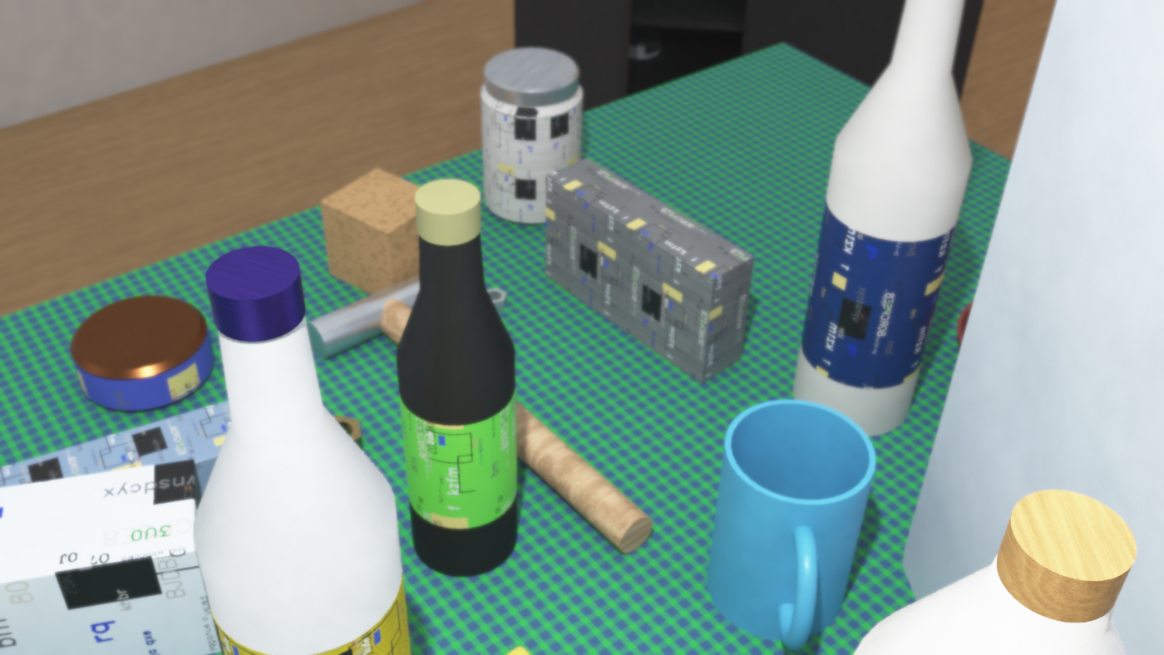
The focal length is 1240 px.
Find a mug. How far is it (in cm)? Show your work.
Pixel: (787, 527)
Edge pixels: (756, 635), (812, 402)
Span in the image = sqrt((812 - 756)^2 + (635 - 402)^2) = 240 px
Real span ≈ 12.7 cm
Depth = focal length * real span / span in the image = 1240 * 12.7 / 240 = 65.6 cm
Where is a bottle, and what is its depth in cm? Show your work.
Pixel: (457, 395)
Edge pixels: (398, 382), (514, 373)
Span in the image = sqrt((514 - 398)^2 + (382 - 373)^2) = 116 px
Real span ≈ 5.8 cm
Depth = focal length * real span / span in the image = 1240 * 5.8 / 116 = 62.0 cm
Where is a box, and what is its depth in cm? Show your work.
Pixel: (372, 232)
Edge pixels: (367, 174), (382, 289)
Span in the image = sqrt((382 - 367)^2 + (289 - 174)^2) = 116 px
Real span ≈ 8.6 cm
Depth = focal length * real span / span in the image = 1240 * 8.6 / 116 = 91.9 cm
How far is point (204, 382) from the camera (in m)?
0.811
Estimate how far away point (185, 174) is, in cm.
273.7
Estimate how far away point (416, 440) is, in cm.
63.4
